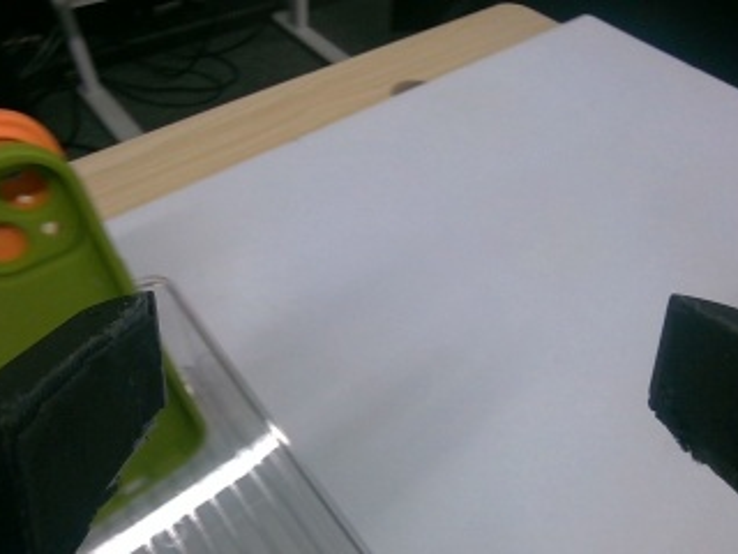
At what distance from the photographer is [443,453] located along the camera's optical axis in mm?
248

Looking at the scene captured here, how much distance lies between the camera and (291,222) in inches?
13.04

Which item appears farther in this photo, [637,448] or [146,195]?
[146,195]

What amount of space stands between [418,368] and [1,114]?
21.2 cm

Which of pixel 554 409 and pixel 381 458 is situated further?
pixel 554 409

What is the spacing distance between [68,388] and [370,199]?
0.300 metres

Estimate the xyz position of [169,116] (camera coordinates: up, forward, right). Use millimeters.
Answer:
(474, 1468, -590)

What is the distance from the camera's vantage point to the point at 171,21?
1.782m

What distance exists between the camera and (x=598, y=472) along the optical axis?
0.821 ft

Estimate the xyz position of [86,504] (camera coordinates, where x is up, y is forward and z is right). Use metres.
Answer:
(-0.030, 0.064, -0.037)

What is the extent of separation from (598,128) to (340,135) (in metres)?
0.222

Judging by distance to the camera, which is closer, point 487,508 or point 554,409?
point 487,508

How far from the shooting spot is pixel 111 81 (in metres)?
1.541

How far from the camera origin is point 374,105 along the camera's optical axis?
0.421 metres

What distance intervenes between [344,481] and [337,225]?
16.4 centimetres

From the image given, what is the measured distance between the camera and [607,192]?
37.9 centimetres

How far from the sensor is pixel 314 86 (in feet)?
1.528
